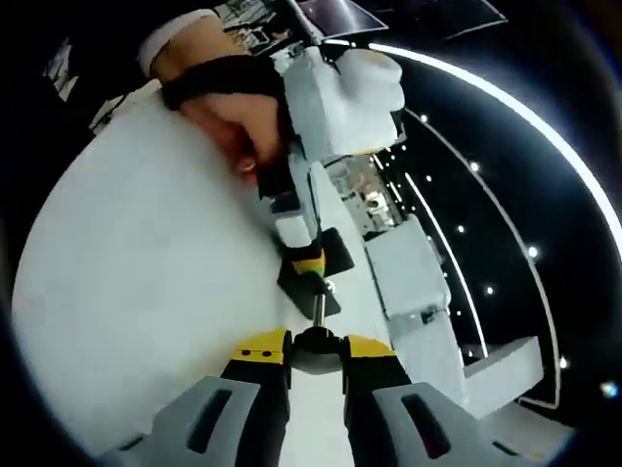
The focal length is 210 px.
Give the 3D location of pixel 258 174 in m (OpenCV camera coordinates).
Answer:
(-0.035, -0.039, 0.129)

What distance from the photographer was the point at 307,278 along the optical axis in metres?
0.155

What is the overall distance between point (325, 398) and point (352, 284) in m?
0.291

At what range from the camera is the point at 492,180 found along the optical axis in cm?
217.2

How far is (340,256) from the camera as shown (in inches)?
7.66

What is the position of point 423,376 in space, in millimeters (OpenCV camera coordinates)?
(411, 532, 540)

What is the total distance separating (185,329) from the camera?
7.0cm

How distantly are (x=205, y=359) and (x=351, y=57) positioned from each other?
17.3 centimetres

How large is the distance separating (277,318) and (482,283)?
4939mm

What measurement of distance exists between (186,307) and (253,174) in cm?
9.3

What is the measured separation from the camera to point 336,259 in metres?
0.196

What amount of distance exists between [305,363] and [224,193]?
0.405ft

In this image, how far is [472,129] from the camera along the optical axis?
2137 millimetres

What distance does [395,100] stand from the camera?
0.096 meters

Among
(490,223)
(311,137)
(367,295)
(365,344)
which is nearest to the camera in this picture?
(365,344)

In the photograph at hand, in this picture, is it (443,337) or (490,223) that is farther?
(490,223)

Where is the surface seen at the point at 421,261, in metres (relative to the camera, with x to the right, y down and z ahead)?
(0.445, 0.116, 0.747)

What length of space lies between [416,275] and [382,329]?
0.919 ft

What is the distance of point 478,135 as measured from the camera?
206.5cm

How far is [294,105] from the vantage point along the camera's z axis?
0.103m

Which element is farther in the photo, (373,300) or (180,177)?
(373,300)

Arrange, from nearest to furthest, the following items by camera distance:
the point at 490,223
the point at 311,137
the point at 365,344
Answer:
the point at 365,344, the point at 311,137, the point at 490,223

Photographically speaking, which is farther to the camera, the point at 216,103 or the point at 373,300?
the point at 373,300
